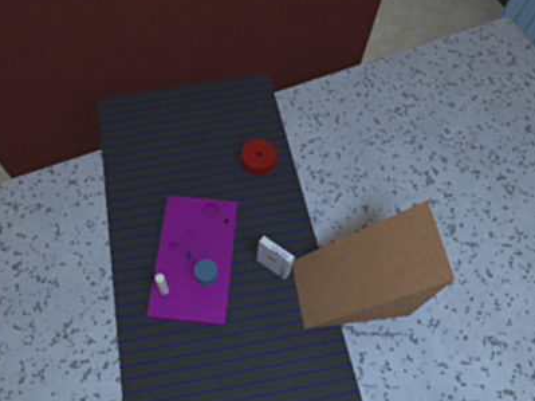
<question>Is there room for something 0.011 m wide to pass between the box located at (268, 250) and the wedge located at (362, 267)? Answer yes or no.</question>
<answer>no</answer>
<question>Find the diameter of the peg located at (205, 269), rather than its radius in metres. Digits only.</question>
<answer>0.026</answer>
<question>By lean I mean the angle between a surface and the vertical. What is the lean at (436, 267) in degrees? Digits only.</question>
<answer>43</answer>
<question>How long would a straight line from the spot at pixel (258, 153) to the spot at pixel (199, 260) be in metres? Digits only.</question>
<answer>0.171</answer>
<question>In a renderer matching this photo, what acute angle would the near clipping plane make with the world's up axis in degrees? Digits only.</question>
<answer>62</answer>
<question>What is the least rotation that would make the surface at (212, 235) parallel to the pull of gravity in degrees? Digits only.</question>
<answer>90</answer>
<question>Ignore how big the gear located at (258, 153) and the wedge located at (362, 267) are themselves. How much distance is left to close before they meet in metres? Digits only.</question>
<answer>0.127</answer>
